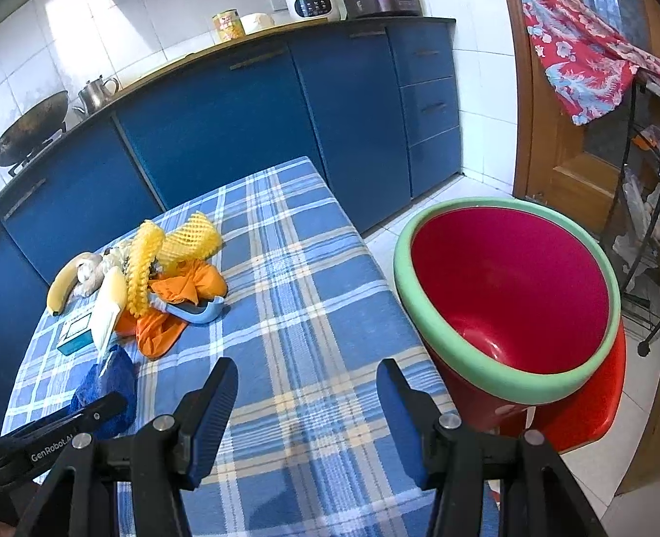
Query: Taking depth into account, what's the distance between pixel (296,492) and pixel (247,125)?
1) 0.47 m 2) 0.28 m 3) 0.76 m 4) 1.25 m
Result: 3
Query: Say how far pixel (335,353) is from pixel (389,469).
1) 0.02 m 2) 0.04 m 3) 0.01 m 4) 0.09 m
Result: 4
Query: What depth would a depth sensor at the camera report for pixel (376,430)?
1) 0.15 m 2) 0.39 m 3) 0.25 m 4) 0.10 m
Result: 1
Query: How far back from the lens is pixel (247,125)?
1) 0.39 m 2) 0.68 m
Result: 2
